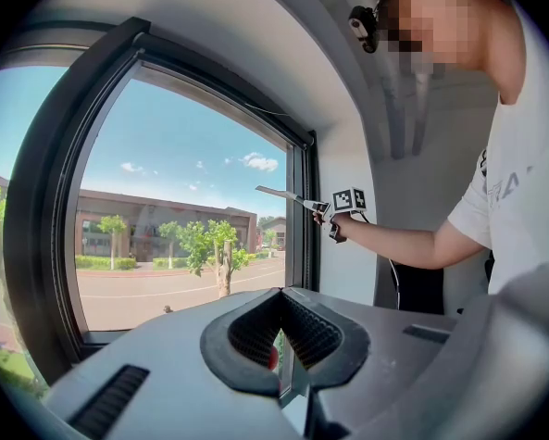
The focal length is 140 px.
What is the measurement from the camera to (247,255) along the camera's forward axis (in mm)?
522

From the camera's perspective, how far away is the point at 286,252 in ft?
2.33

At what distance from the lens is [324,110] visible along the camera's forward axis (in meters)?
0.56

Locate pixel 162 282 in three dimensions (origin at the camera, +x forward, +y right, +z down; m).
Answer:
(0.304, -0.303, 0.170)

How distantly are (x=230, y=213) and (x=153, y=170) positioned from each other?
26.4cm

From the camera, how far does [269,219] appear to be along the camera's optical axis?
2.030ft

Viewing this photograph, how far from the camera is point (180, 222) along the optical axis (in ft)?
1.14

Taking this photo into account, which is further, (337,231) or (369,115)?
(369,115)

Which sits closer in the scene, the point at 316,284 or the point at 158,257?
the point at 158,257

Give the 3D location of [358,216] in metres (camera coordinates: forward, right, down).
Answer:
(0.548, 0.361, -0.015)

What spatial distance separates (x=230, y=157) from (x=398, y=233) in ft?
1.89

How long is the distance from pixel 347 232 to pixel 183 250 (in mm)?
471

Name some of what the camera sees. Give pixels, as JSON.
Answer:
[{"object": "squeegee", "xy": [280, 195]}]

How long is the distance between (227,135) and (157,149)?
241 millimetres

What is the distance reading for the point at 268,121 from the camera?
1.631ft

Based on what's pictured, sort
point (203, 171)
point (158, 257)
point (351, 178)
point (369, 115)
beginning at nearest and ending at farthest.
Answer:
point (158, 257) < point (203, 171) < point (351, 178) < point (369, 115)

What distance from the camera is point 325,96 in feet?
1.58

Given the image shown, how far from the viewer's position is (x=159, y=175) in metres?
0.30
